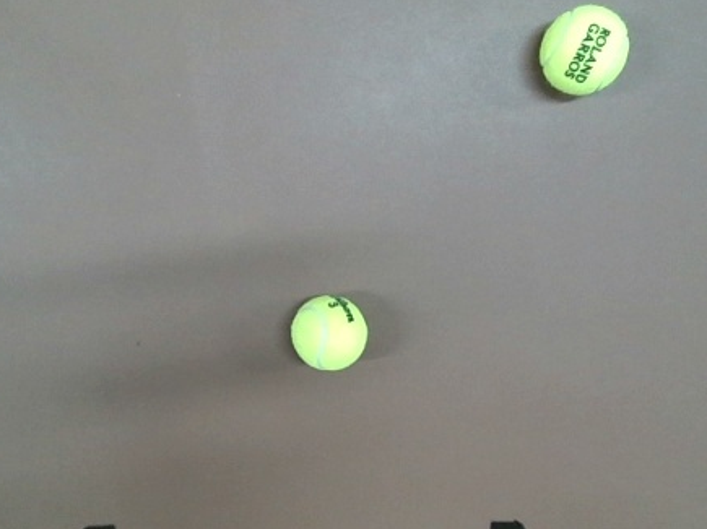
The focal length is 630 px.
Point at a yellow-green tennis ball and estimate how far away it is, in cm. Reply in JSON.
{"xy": [582, 54], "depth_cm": 48.5}
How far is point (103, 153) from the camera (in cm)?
56.7
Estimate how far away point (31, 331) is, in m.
0.607
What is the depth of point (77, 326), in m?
0.606
